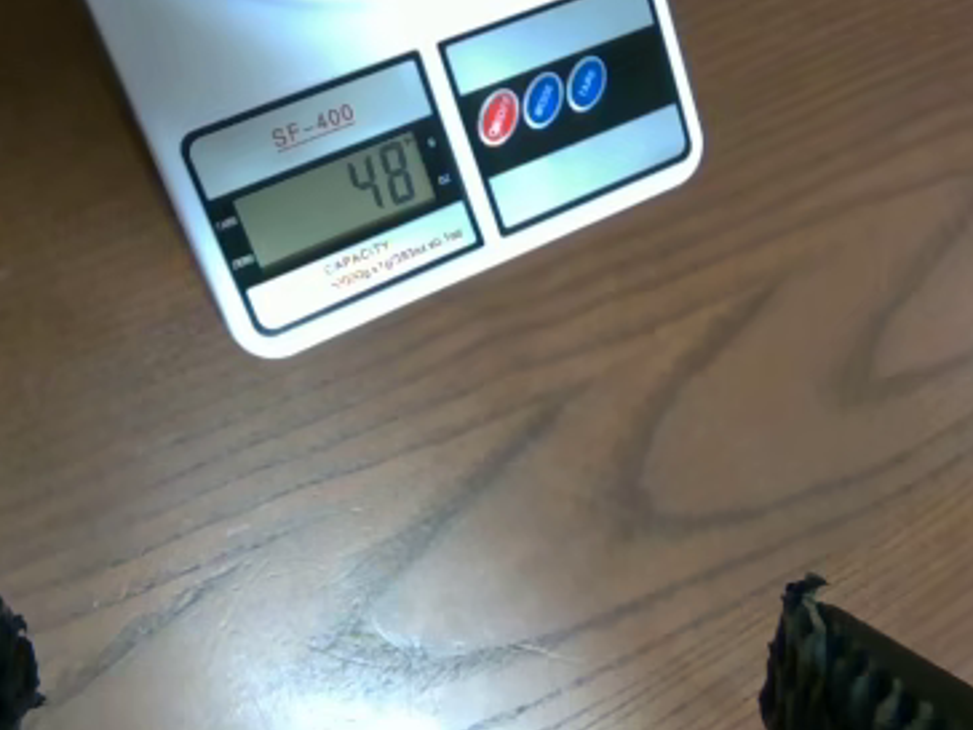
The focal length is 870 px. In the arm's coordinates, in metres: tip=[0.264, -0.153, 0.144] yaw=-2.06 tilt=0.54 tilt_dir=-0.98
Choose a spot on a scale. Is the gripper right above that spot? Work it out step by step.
Scale: at (407, 86)
Spot straight below the gripper: (251, 472)
Offset right in the image ≈ 0.036 m
Offset up in the image ≈ 0.104 m
Image right, in the arm's axes = (cos(yaw), sin(yaw)) = (cos(-2.06), sin(-2.06)) = (-0.470, -0.883)
Image up, in the arm's axes = (-sin(yaw), cos(yaw)) = (0.883, -0.470)
Move = offset right · image right + offset up · image up = 0.036 · (-0.470, -0.883) + 0.104 · (0.883, -0.470) = (0.075, -0.081) m
Goal = tip + move = (0.264, -0.153) + (0.075, -0.081) = (0.339, -0.234) m
Distance to move = √(0.075² + (-0.081)²) = 0.110 m
Lined up (within 0.02 m)? 0.110 ≥ 0.02, so no
